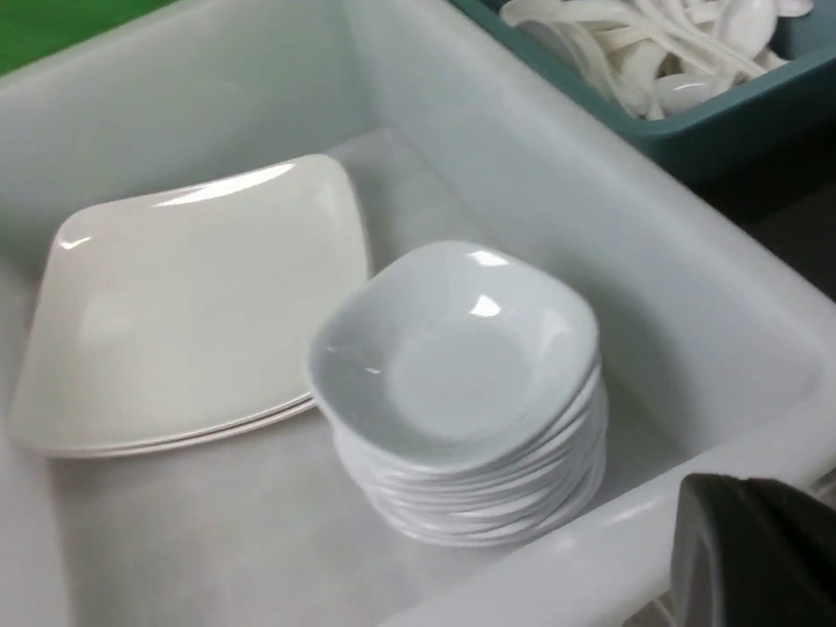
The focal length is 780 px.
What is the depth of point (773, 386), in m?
0.316
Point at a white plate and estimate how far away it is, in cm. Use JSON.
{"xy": [201, 273], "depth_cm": 58.3}
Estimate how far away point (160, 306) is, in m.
0.568
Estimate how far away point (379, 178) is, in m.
0.636
